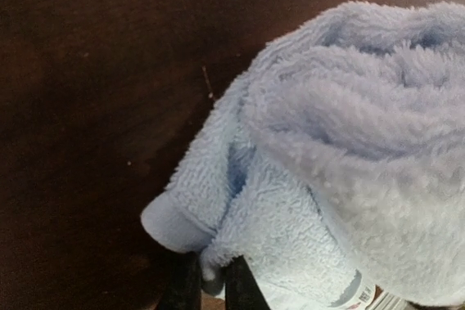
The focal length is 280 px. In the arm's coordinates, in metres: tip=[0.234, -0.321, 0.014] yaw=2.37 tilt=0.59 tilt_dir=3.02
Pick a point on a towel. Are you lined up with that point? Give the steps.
Towel: at (350, 147)
Where the gripper would land: (212, 264)
Error right in the image ≈ 0.030 m
Error up in the image ≈ 0.047 m
Image right, in the arm's axes = (cos(yaw), sin(yaw)) = (cos(2.37), sin(2.37)) = (-0.717, 0.697)
Image up, in the arm's axes = (-sin(yaw), cos(yaw)) = (-0.697, -0.717)
Move = error right × image right + error up × image up = 0.030 × (-0.717, 0.697) + 0.047 × (-0.697, -0.717) = (-0.054, -0.013) m
New position = tip + move = (0.234, -0.321) + (-0.054, -0.013) = (0.180, -0.334) m
Distance to move = √((-0.054)² + (-0.013)²) = 0.056 m
Lined up (within 0.02 m)? 0.056 ≥ 0.02, so no
